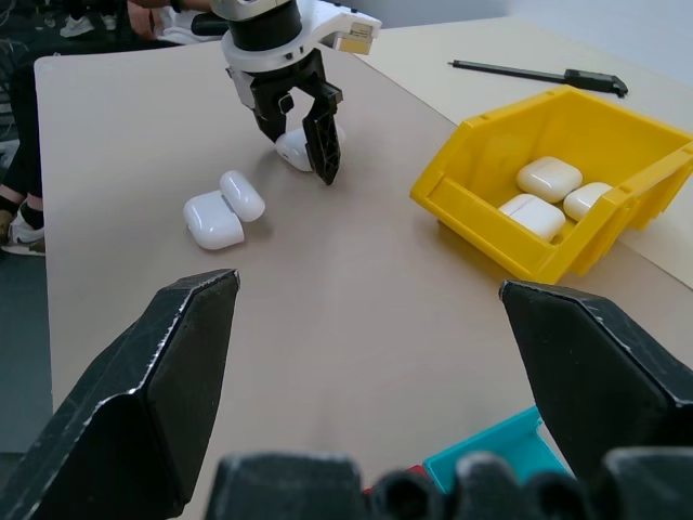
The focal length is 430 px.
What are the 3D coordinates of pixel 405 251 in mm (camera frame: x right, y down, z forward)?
(48, -6, 316)

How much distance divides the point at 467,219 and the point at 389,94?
30.1cm

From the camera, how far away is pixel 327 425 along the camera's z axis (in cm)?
21.7

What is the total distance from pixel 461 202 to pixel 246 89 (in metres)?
0.175

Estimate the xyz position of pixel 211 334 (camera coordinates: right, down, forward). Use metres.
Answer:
(-0.024, 0.014, 0.080)

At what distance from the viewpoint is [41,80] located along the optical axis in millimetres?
478

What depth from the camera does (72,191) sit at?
349mm

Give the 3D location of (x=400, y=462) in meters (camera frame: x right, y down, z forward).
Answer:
(0.029, 0.098, 0.205)

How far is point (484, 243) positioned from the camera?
275 millimetres

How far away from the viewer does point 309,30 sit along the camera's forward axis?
11.49 inches

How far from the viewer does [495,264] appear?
31.1 cm

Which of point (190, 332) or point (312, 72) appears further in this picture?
point (312, 72)

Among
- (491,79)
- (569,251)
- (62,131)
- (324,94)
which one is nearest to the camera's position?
(569,251)

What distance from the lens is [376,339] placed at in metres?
0.258

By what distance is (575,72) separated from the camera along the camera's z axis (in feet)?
1.773

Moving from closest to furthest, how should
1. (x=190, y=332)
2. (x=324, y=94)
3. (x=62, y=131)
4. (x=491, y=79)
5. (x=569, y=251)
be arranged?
(x=190, y=332)
(x=569, y=251)
(x=324, y=94)
(x=62, y=131)
(x=491, y=79)

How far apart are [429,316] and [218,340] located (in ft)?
0.677

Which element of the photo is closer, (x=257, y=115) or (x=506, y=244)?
(x=506, y=244)

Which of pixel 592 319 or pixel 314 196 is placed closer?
pixel 592 319

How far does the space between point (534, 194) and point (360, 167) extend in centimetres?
15.2

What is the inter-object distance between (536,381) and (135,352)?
74mm

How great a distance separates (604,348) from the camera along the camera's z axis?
66 mm

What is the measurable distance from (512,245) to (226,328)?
0.218 meters
